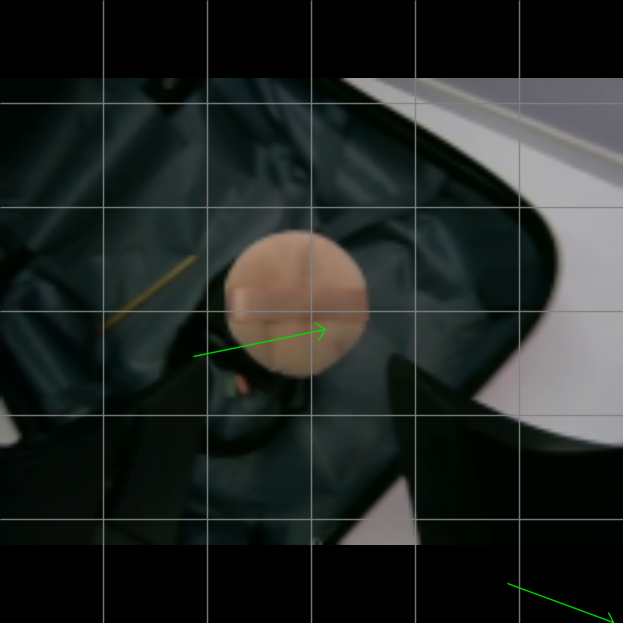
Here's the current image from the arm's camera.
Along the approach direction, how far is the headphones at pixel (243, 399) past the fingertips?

around 9.8 cm

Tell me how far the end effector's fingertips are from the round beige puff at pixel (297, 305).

around 3.2 cm

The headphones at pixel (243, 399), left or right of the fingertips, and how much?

6.3 cm left

